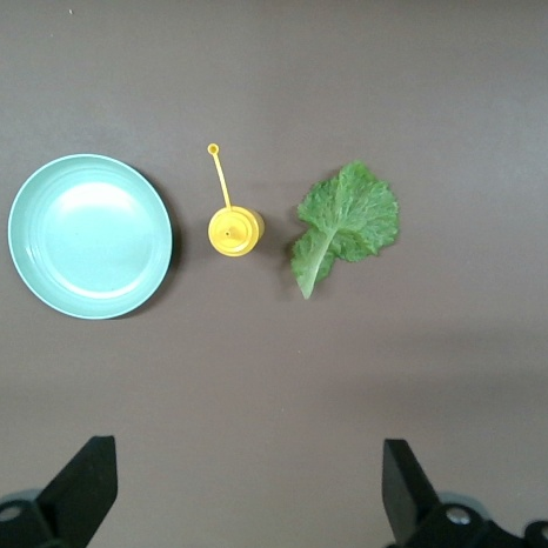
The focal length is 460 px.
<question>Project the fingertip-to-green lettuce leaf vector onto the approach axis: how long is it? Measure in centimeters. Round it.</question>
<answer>40</answer>
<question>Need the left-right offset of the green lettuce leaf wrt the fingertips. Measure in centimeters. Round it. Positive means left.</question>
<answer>-9</answer>
